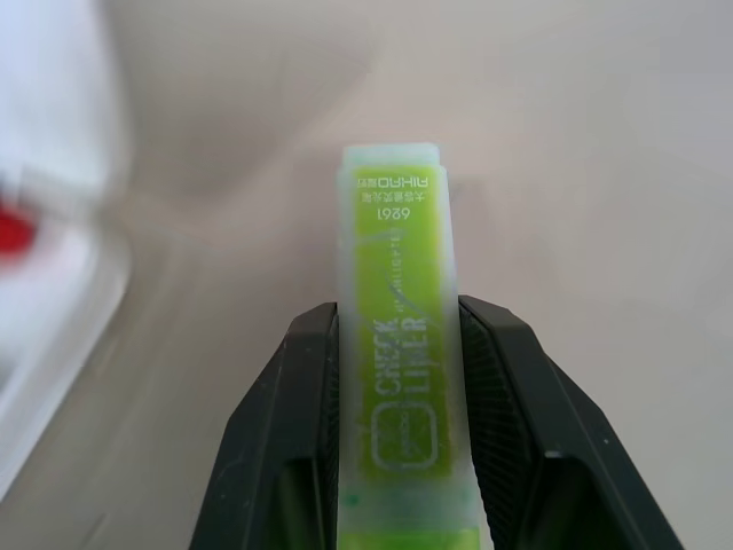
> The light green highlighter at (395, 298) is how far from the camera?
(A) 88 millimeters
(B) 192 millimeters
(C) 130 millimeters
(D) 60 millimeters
(A)
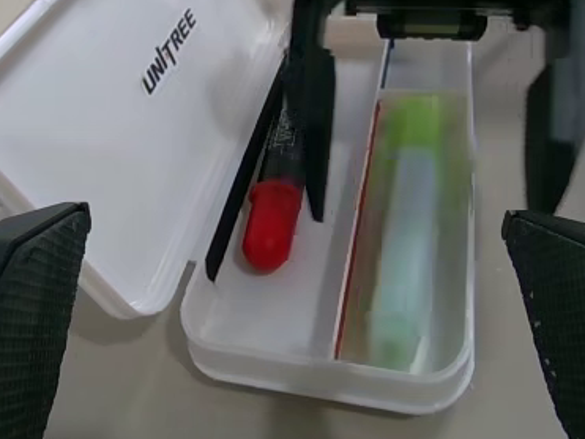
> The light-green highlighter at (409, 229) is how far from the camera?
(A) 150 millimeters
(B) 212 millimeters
(B)
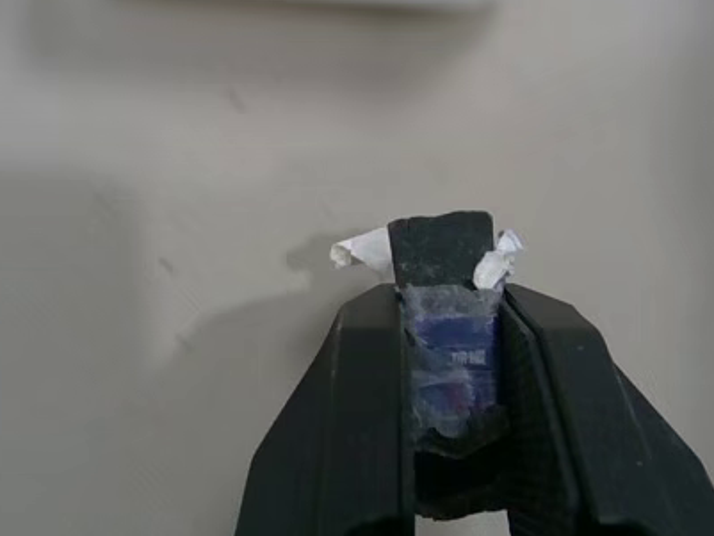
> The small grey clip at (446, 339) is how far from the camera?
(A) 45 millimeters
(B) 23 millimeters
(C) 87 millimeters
(C)
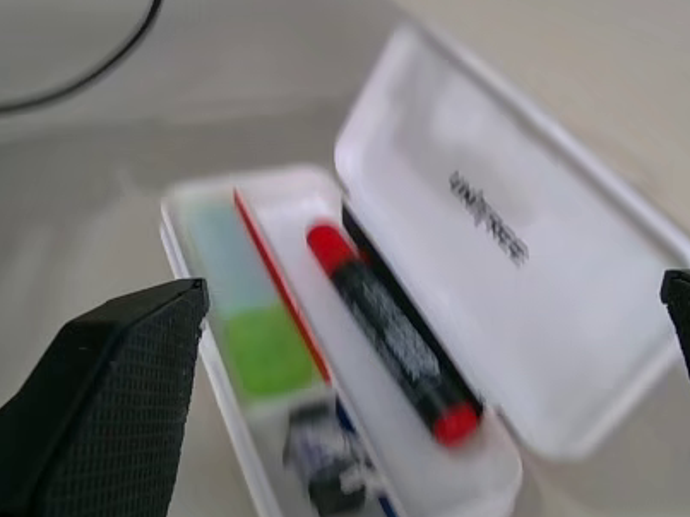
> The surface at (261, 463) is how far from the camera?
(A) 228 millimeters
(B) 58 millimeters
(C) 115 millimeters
(A)
